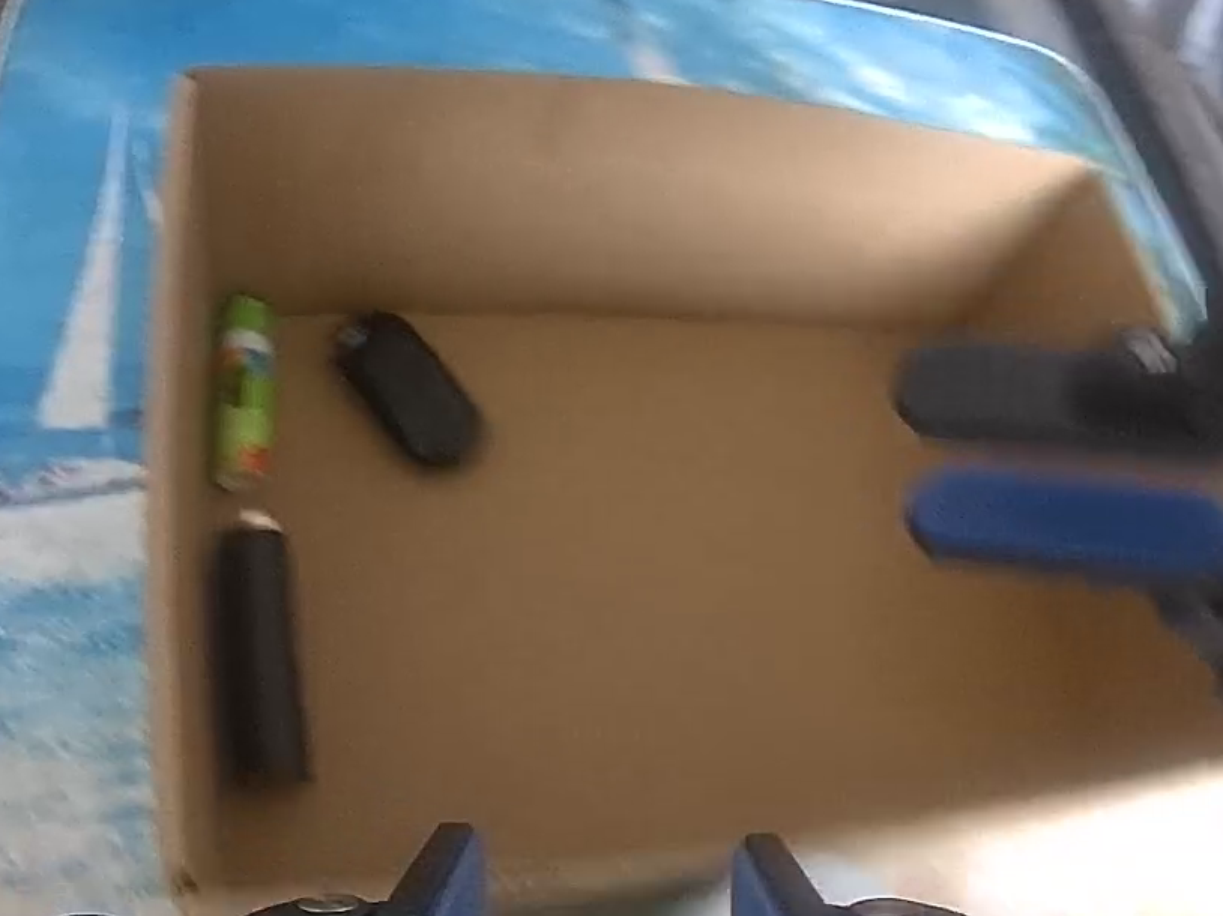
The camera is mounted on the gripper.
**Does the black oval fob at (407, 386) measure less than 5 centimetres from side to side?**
Yep.

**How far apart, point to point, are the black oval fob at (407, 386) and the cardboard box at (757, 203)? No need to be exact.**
13 centimetres.

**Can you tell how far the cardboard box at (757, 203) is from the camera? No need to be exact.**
35 centimetres.

